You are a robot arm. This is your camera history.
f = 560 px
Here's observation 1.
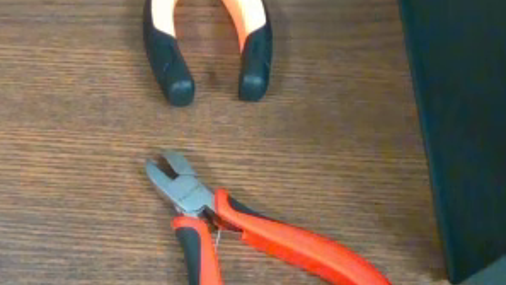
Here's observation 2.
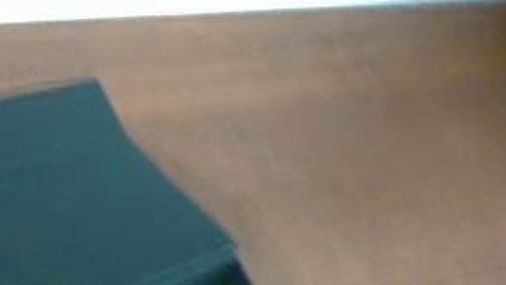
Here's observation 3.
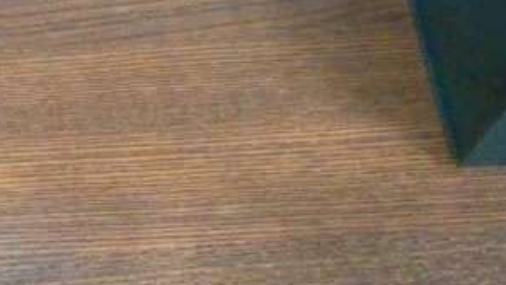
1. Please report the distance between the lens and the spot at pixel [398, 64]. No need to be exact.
~26 cm.
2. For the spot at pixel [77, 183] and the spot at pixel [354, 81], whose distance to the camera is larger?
The spot at pixel [354, 81].
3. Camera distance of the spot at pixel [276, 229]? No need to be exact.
~21 cm.
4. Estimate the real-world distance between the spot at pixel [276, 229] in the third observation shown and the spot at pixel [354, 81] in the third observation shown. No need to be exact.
~8 cm.
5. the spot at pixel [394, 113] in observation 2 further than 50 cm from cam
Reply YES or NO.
YES.
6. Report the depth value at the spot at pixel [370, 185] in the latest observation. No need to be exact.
~22 cm.
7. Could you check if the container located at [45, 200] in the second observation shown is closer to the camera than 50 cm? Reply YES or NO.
YES.
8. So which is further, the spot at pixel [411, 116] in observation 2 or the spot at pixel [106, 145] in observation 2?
The spot at pixel [411, 116] in observation 2.
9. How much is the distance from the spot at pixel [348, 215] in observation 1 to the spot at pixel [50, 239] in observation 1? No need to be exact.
~11 cm.
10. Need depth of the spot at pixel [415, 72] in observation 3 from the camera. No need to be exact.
~25 cm.
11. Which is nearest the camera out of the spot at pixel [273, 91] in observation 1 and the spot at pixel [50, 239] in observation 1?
The spot at pixel [50, 239] in observation 1.
